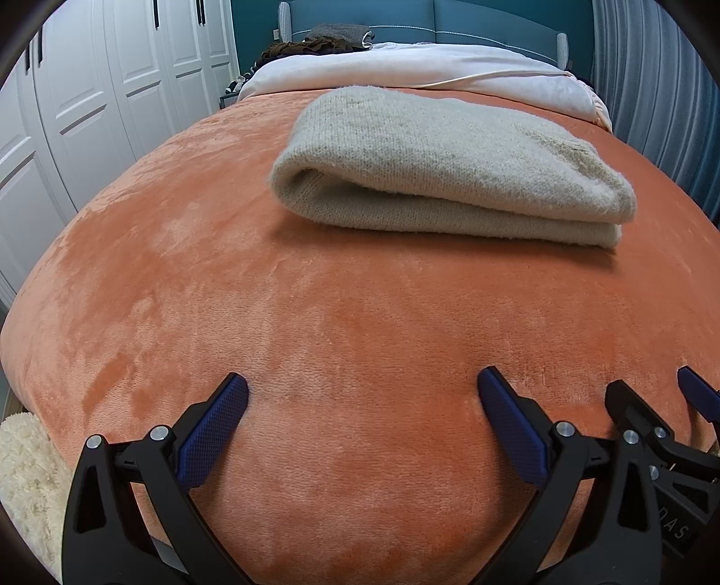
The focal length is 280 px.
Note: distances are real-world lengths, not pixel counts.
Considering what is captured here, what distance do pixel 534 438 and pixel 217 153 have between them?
42.1 centimetres

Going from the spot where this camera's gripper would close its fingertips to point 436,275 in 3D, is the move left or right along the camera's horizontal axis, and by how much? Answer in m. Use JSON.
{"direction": "right", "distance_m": 0.040}

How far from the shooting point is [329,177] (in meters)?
0.141

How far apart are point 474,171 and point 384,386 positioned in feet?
0.383

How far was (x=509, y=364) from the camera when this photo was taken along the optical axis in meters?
0.102

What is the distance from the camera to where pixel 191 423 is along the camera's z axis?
7.2 cm

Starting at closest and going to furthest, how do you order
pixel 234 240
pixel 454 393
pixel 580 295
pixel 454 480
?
1. pixel 454 480
2. pixel 454 393
3. pixel 580 295
4. pixel 234 240

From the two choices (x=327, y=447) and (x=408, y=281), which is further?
(x=408, y=281)

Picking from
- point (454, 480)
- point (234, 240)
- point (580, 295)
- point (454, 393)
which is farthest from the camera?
point (234, 240)

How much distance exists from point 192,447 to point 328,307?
0.273 feet

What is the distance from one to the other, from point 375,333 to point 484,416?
57 mm

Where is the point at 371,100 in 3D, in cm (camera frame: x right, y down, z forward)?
(0.8, -12.3, 14.7)

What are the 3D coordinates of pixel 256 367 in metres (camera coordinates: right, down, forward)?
(-0.042, 0.031, 0.106)

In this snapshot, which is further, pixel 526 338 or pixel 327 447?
pixel 526 338

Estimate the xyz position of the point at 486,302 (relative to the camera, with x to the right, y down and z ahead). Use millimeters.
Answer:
(62, 5, 125)

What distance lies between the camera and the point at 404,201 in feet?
0.490

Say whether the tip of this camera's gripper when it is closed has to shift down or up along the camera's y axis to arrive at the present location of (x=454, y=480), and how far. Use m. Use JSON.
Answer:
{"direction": "down", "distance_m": 0.031}

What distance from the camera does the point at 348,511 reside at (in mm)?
71

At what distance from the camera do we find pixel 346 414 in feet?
0.307

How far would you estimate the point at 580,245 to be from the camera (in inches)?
6.21

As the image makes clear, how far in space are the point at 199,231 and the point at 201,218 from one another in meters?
0.020

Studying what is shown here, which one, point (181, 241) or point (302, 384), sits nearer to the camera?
point (302, 384)

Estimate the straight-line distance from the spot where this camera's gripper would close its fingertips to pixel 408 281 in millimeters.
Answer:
47

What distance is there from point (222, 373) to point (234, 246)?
3.46 inches

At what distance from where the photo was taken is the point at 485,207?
0.475ft

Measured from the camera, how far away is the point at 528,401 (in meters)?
0.078

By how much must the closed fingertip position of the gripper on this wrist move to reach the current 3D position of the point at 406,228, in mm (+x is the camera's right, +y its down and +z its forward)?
(28, -72, 27)
